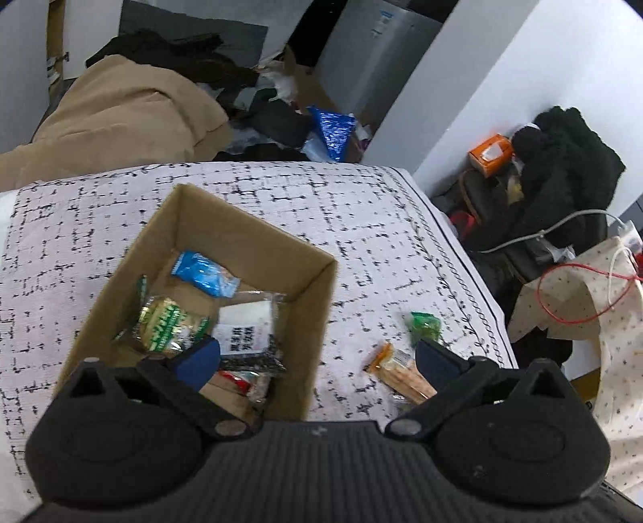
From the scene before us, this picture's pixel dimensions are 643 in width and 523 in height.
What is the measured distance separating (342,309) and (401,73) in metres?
1.16

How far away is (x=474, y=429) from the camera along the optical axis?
53 mm

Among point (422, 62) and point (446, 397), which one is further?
point (422, 62)

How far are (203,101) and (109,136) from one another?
34.4 cm

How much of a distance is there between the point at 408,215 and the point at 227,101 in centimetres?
98.3

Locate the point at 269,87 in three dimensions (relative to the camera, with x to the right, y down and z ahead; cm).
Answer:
(-22.3, -81.9, 116.4)

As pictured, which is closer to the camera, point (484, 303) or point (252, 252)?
point (252, 252)

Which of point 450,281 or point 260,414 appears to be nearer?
point 260,414

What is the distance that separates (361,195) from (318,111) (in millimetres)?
728

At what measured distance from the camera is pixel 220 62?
41.12 inches

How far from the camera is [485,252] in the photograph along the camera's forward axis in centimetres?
73.3

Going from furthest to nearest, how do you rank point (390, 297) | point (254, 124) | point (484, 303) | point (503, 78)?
point (254, 124), point (503, 78), point (484, 303), point (390, 297)

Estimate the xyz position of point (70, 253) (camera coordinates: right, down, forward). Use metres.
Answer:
(-0.257, -0.015, 0.231)

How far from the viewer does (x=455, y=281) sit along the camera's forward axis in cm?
41.5

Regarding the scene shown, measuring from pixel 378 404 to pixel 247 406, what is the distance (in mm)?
133

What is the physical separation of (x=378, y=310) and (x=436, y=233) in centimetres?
20.0

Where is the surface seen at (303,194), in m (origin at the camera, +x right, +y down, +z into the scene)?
(-0.020, -0.099, 0.397)

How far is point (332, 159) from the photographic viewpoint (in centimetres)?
105.0

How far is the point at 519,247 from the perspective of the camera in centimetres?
69.1

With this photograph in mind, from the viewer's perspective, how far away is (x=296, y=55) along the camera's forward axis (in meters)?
1.46

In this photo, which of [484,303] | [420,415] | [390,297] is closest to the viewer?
[420,415]

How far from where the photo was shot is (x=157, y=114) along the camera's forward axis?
1.562ft

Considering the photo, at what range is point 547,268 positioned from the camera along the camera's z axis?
65.5cm
